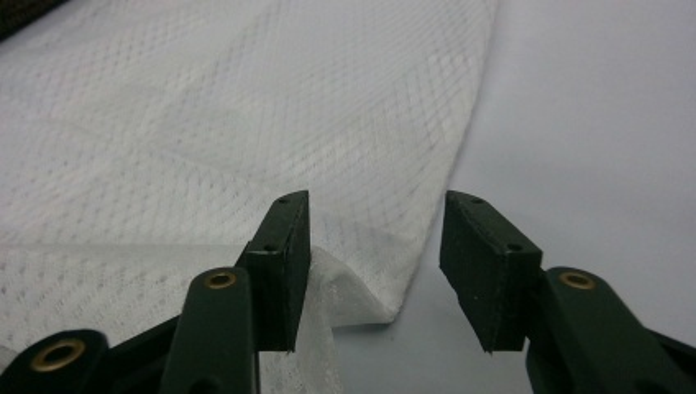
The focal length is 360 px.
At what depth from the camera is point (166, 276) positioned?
0.386 ft

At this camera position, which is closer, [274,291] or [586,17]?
[274,291]

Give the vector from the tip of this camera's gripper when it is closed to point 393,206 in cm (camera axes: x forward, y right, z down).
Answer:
(3.3, 1.0, -0.3)

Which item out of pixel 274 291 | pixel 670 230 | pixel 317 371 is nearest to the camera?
pixel 274 291

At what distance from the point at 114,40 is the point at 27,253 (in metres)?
0.153

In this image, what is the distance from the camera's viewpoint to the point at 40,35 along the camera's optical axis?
0.783 ft

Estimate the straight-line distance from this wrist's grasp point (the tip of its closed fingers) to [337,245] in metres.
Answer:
0.030

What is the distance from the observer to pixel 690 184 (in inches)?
5.58

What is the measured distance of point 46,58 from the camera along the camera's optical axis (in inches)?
8.75

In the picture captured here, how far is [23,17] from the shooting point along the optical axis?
0.795 ft

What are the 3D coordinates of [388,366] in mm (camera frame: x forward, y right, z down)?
(113, 13, 54)

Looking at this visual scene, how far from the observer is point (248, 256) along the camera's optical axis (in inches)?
2.80

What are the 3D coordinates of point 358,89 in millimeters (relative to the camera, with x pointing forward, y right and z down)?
(186, 6, -56)

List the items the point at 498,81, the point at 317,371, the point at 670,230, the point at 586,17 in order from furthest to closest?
the point at 586,17, the point at 498,81, the point at 670,230, the point at 317,371

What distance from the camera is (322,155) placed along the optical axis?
6.42 inches

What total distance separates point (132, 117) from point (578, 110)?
0.734ft

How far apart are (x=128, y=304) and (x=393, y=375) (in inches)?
3.41

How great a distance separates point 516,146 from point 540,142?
0.012 metres

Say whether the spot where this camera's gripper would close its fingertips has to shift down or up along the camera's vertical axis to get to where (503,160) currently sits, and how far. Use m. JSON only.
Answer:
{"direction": "up", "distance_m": 0.023}

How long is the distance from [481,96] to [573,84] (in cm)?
4.7

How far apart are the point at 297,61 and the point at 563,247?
0.161 meters

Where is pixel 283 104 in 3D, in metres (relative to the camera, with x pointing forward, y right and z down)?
(0.184, -0.033, -0.048)

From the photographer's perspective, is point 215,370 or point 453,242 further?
point 453,242

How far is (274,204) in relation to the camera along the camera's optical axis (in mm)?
93

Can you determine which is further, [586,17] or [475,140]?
[586,17]

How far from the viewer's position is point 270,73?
199 millimetres

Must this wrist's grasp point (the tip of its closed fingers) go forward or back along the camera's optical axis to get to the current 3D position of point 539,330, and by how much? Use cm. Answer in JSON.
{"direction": "back", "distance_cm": 4.5}
